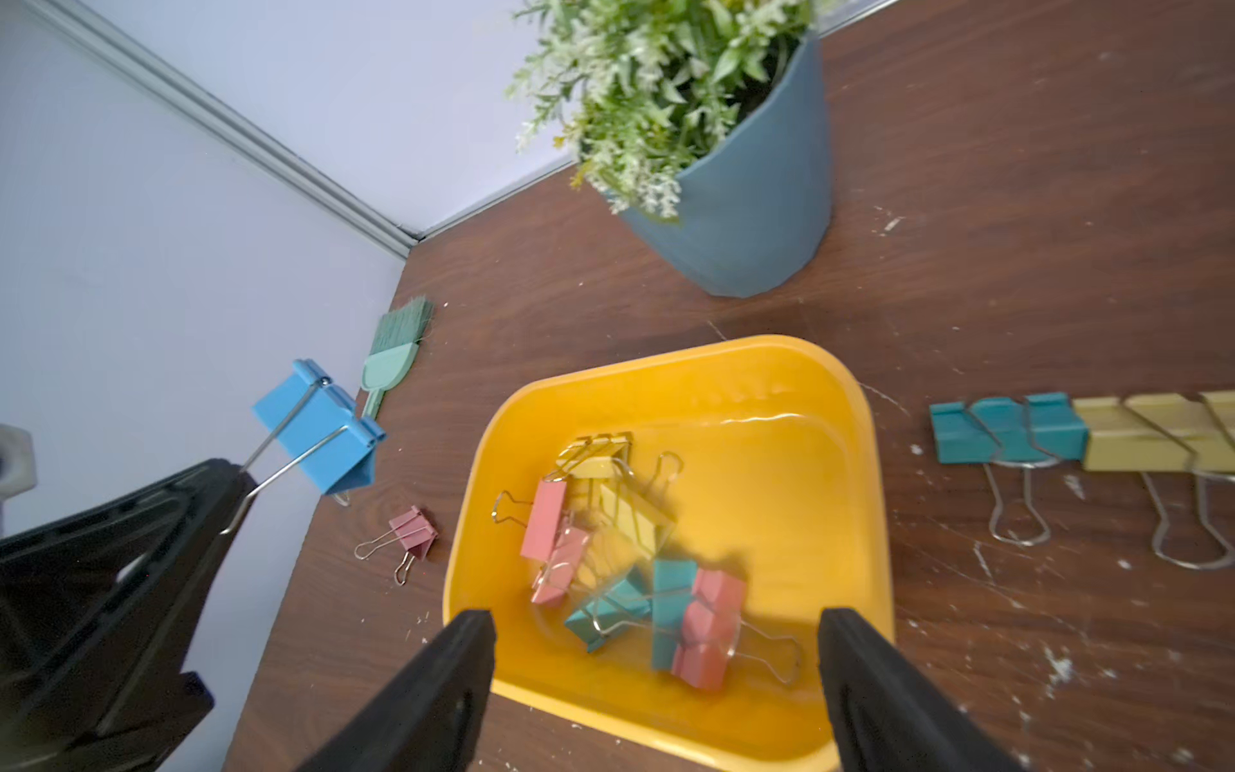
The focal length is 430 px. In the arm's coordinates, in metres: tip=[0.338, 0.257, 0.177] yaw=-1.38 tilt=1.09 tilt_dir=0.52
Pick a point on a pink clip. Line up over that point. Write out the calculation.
Pink clip: at (550, 489)
Where the gripper would land: (812, 652)
Error right in the image ≈ -0.157 m
Error up in the image ≈ 0.095 m
Image right, in the arm's axes = (cos(yaw), sin(yaw)) = (cos(-1.38), sin(-1.38)) = (0.190, -0.982)
Image up, in the arm's axes = (-sin(yaw), cos(yaw)) = (0.982, 0.190)
Move = error right * image right + error up * image up = -0.157 * (0.190, -0.982) + 0.095 * (0.982, 0.190) = (0.063, 0.172) m
Goal = tip + move = (0.338, 0.257) + (0.063, 0.172) = (0.401, 0.429) m
Distance to move = sqrt(0.063^2 + 0.172^2) = 0.183 m
Lined up to begin with (within 0.02 m)? 0.183 >= 0.02, so no
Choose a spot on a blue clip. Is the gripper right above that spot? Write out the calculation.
Blue clip: at (336, 464)
Where the gripper would land: (812, 652)
Error right in the image ≈ -0.122 m
Error up in the image ≈ 0.054 m
Image right, in the arm's axes = (cos(yaw), sin(yaw)) = (cos(-1.38), sin(-1.38)) = (0.190, -0.982)
Image up, in the arm's axes = (-sin(yaw), cos(yaw)) = (0.982, 0.190)
Move = error right * image right + error up * image up = -0.122 * (0.190, -0.982) + 0.054 * (0.982, 0.190) = (0.030, 0.130) m
Goal = tip + move = (0.338, 0.257) + (0.030, 0.130) = (0.368, 0.387) m
Distance to move = sqrt(0.030^2 + 0.130^2) = 0.133 m
Lined up (within 0.02 m)? 0.133 >= 0.02, so no
